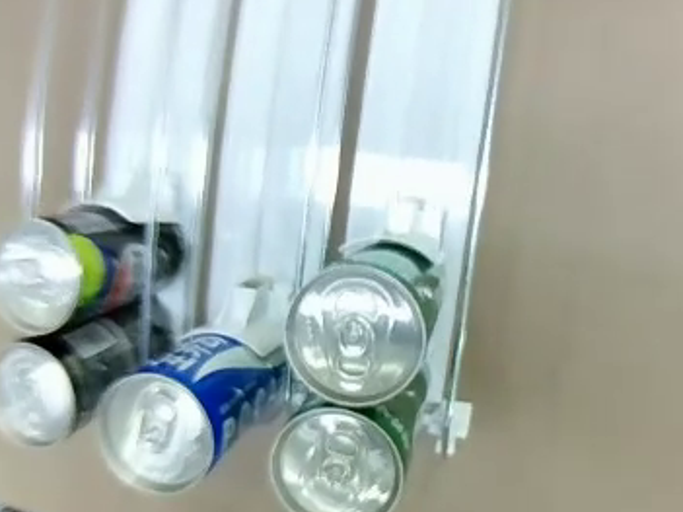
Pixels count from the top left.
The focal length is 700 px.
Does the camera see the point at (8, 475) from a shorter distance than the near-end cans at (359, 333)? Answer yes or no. no
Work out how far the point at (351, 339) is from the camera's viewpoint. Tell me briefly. Somewhere near 25.0 centimetres.
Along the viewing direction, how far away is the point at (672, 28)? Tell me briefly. Maybe 34.3 centimetres.
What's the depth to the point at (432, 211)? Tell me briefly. It's about 37.4 centimetres away.
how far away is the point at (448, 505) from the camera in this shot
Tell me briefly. About 39.7 centimetres.
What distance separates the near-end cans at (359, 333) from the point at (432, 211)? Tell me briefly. 14.1 centimetres or so.
